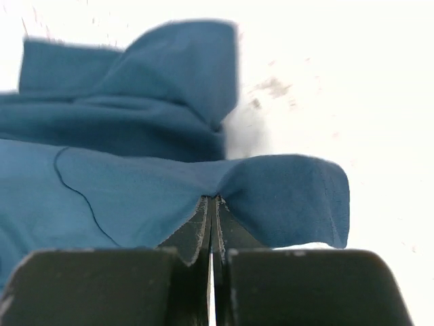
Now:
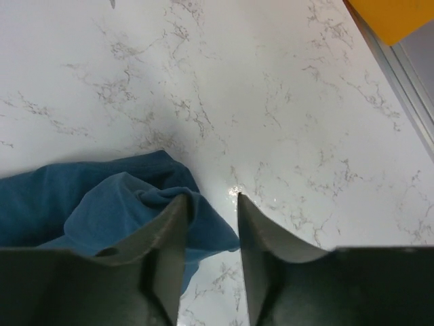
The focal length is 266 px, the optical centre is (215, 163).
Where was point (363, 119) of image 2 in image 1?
out of view
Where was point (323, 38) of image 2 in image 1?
out of view
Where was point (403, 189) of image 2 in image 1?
out of view
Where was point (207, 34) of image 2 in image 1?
out of view
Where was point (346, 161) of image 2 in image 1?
out of view
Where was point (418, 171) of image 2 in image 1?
out of view
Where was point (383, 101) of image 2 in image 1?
out of view
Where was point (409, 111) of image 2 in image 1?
out of view
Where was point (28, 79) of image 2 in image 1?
out of view
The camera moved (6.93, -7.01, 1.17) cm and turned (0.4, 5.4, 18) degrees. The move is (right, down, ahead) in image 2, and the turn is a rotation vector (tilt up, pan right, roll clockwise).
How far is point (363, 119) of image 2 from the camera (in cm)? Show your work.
In image 1: out of view, so can't triangulate
Depth ≈ 29.1 cm
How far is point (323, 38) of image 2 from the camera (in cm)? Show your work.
In image 1: out of view, so can't triangulate
Depth ≈ 29.0 cm
